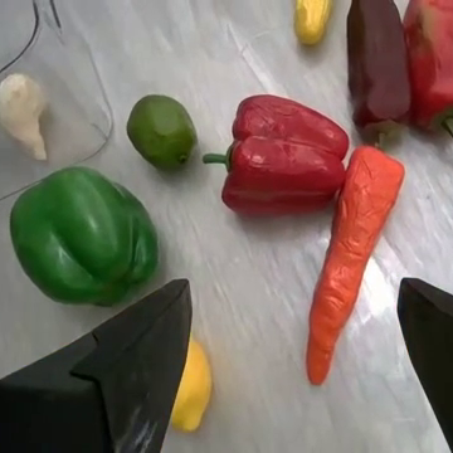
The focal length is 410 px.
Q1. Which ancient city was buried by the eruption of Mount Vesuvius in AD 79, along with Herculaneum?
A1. Pompeii

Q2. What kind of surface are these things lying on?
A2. A smooth, light grey surface

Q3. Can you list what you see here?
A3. I see bell peppers, a carrot, a lime, a yellow lemon-like fruit, a garlic-like bulb by a clear container, and a few other pieces of produce.

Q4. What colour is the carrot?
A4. The carrot is a reddish orange.

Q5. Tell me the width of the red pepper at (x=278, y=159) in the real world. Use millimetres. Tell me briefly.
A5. Close to 68 mm.

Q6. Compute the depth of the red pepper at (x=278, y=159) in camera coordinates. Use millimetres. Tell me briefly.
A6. Looks like 233 mm.

